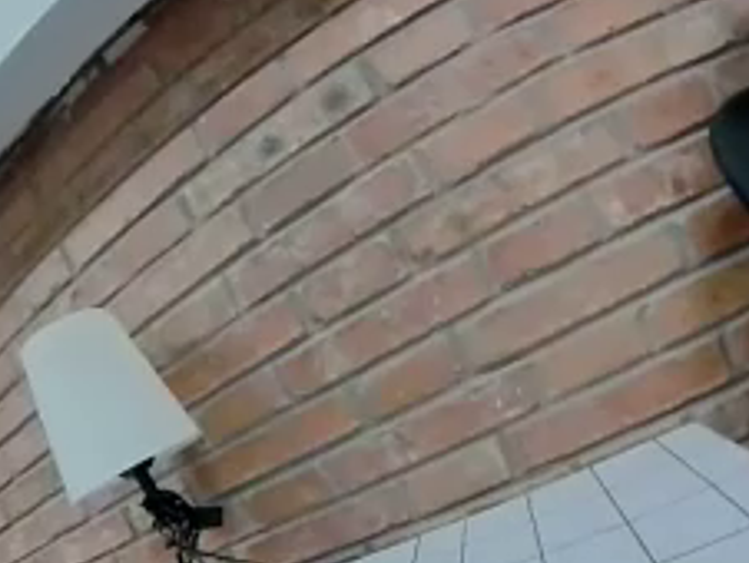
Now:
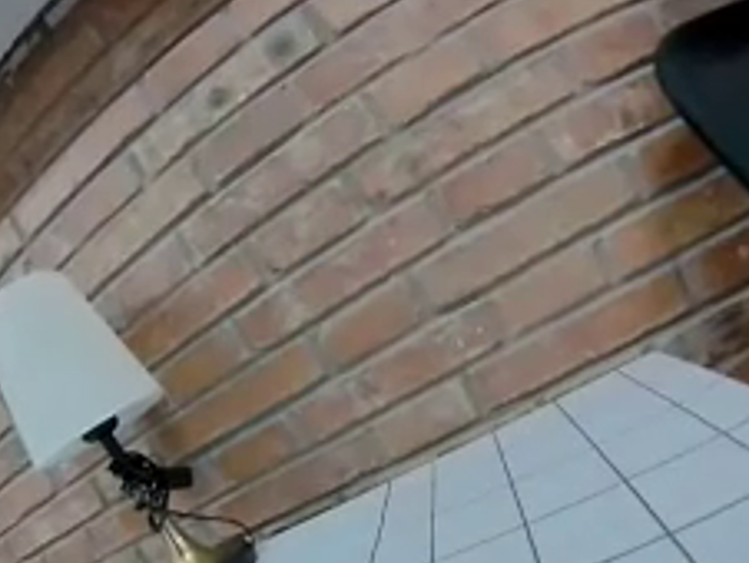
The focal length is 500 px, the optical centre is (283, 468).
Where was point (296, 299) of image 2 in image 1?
[337, 350]
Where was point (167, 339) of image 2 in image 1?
[207, 380]
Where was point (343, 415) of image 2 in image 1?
[376, 467]
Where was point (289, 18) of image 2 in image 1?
[345, 69]
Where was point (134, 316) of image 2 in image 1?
[175, 355]
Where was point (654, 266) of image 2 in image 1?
[697, 335]
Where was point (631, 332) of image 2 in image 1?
[671, 401]
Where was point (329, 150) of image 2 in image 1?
[378, 204]
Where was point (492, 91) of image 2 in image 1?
[543, 152]
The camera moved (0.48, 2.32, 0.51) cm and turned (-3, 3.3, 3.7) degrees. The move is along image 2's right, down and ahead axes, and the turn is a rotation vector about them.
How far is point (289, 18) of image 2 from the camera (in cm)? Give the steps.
Same point in image 1: (345, 69)
Lens distortion: too large to triangulate
Estimated depth ≈ 41.6 cm
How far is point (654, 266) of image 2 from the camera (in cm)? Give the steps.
Same point in image 1: (697, 335)
Lens distortion: too large to triangulate
Estimated depth ≈ 40.8 cm
